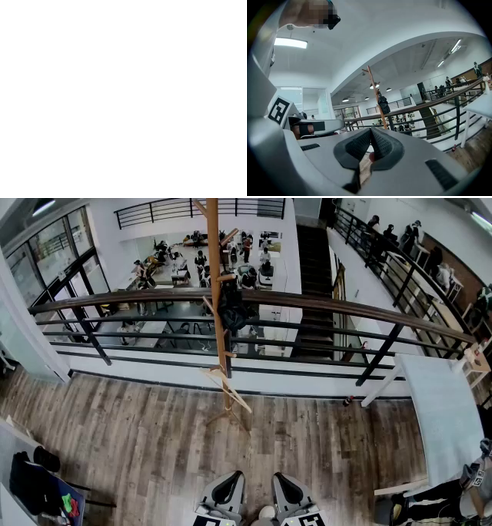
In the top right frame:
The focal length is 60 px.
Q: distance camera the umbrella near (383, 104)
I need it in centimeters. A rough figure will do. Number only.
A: 63
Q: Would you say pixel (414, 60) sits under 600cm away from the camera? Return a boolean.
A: True
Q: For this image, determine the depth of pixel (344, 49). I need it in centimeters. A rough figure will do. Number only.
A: 170
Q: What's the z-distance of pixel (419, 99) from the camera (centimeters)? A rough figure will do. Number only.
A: 488
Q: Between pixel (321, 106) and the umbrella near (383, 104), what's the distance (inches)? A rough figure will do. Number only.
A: 106
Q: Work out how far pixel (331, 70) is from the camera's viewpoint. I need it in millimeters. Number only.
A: 2346
